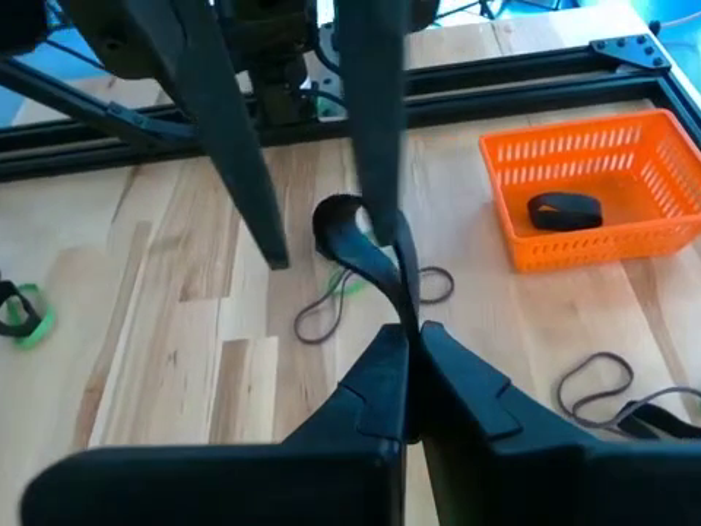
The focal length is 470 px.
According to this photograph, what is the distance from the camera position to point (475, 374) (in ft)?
0.251

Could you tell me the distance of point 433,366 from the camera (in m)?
0.082

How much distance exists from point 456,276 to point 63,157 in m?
0.428

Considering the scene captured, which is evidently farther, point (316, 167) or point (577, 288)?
point (316, 167)

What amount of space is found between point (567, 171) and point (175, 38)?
1.249 ft

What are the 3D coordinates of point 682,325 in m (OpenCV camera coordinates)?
(0.230, 0.043, 0.316)

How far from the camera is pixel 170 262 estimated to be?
42.3 centimetres

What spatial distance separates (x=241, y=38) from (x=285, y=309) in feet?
0.757

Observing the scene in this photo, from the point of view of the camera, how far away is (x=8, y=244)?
18.45 inches

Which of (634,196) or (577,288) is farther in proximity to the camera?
(634,196)

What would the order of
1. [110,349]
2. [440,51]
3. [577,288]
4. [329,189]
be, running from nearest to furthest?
[577,288], [110,349], [329,189], [440,51]

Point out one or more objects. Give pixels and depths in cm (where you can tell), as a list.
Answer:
- black rubber band [359, 249]
- orange basket [603, 183]: 39.5 cm

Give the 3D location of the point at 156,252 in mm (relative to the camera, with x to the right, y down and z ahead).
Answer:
(-173, -10, 433)

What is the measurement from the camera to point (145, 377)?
36.0cm

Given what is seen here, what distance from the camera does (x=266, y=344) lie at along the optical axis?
36.1 centimetres

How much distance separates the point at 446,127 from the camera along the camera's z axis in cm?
47.2

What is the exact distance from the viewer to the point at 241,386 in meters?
0.344

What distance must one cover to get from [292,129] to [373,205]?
41.8cm
